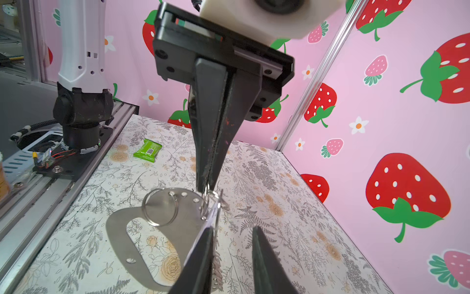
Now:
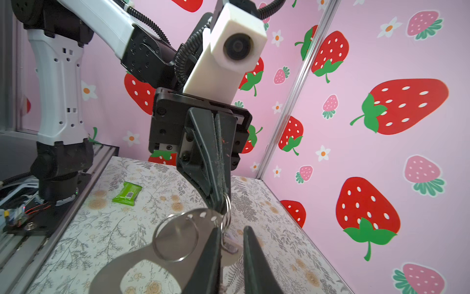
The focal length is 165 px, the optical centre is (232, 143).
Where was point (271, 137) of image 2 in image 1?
[297, 107]
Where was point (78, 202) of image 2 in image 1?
[101, 154]
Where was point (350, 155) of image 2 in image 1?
[394, 128]
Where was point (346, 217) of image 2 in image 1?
[378, 196]
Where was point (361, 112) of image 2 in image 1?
[419, 75]
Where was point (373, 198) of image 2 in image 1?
[417, 178]
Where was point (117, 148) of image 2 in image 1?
[137, 107]
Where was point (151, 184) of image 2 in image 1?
[170, 144]
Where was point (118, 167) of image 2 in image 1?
[139, 125]
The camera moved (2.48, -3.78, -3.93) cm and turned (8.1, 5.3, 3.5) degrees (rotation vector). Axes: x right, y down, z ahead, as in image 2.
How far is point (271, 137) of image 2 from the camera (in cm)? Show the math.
Same point in image 1: (297, 107)
Lens distortion: small
With the camera's turn undone = (297, 107) rotated by (-8.1, -5.3, -3.5) degrees = (277, 128)
Shift in y = 128 - 137 = -9 px, too small to triangulate
Depth ~ 94.0 cm
